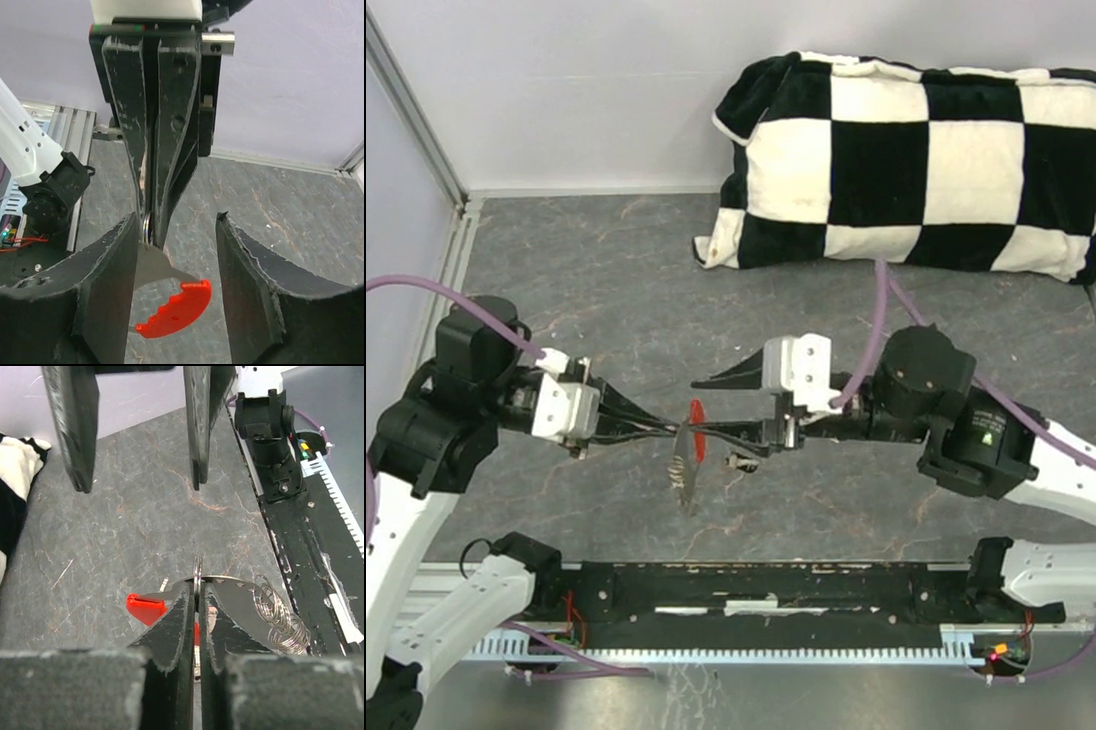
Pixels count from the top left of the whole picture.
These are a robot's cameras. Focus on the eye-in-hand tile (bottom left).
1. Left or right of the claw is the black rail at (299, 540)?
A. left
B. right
B
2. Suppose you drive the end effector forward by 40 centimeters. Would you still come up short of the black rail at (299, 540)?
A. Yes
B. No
B
